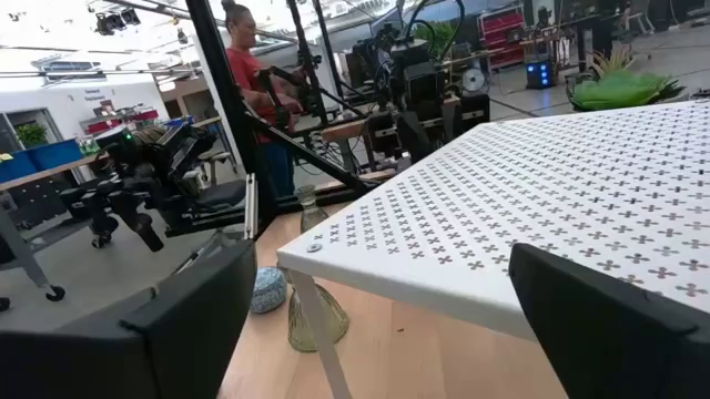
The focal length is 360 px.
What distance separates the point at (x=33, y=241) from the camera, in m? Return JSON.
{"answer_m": 3.25}
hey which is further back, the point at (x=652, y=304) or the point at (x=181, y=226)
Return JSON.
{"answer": "point at (x=181, y=226)"}
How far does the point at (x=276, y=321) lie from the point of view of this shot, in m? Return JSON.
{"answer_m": 0.43}
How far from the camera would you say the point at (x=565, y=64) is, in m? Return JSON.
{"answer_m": 4.73}
